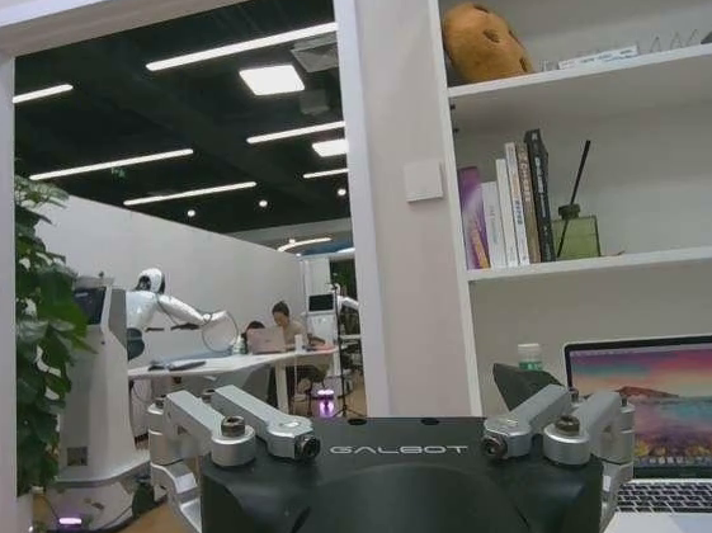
Say which is more distant from the camera: the open silver laptop at (692, 449) or the spot at (262, 56).
1) the spot at (262, 56)
2) the open silver laptop at (692, 449)
=> 1
How far away from the viewer does the spot at (194, 154) sit?
1) 15.41 m
2) 7.02 m
3) 3.20 m
4) 33.86 m
=> 2
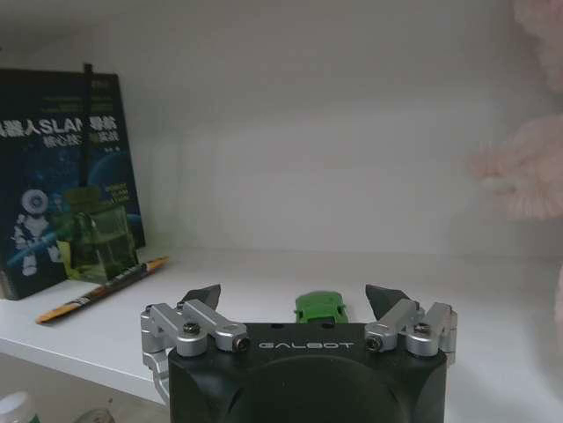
Say which is more distant from the camera: the shelf at (493, 352) or the spot at (438, 248).
1) the shelf at (493, 352)
2) the spot at (438, 248)
=> 2
How far away from the viewer does the green car at (318, 307) sit?
1) 0.18 m
2) 0.25 m
3) 0.35 m
4) 0.49 m
=> 2
